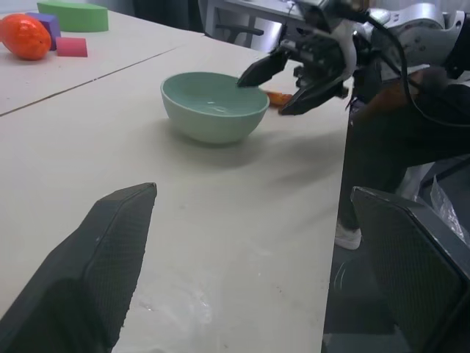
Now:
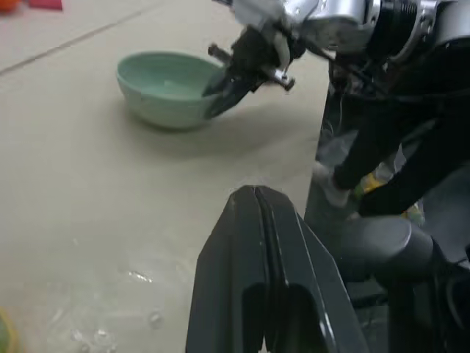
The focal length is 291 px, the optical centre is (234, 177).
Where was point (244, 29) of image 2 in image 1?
moved
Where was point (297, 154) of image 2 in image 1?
[313, 174]
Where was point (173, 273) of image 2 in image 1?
[167, 304]
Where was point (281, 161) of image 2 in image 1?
[296, 181]
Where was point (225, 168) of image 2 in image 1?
[233, 188]
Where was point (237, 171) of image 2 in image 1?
[246, 192]
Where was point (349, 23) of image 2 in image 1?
moved
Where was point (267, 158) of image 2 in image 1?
[280, 178]
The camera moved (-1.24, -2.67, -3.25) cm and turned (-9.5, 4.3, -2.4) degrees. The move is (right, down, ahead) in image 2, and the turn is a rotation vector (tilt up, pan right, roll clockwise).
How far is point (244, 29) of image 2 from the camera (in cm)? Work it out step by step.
Same point in image 1: it moved, so can't triangulate
Depth ≈ 28.3 cm
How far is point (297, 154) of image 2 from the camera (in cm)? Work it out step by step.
Same point in image 1: (313, 174)
Lens distortion: small
Without the rotation = (313, 174) rotated by (9.5, -4.3, 2.4) degrees = (292, 129)
Disparity in y = 129 − 154 = -25 px
Pixels from centre = 129 − 177 = -48 px
Depth = (focal length × move down − pixels from centre × move ahead) ÷ disparity = (291 × (-2.67) − (-48) × (-3.25)) ÷ (-25) = (-776.97 − 156) ÷ (-25) = -932.97 ÷ (-25) = 37.3 cm
